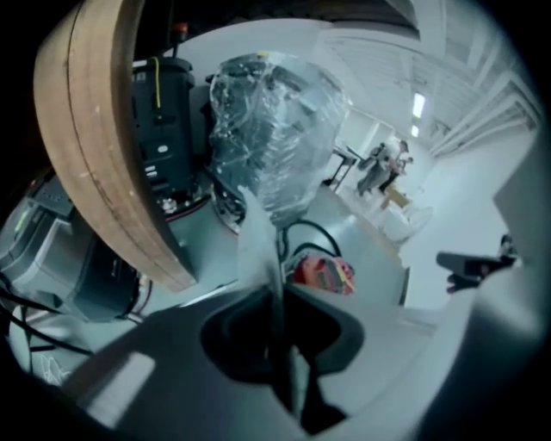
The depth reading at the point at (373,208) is 8.5 ft.
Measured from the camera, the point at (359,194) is 9.3 ft away.
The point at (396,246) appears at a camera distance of 5.9 ft.
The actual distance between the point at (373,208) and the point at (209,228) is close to 10.6 ft.
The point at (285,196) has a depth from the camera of 2.4 ft.
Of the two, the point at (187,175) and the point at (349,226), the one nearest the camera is the point at (187,175).
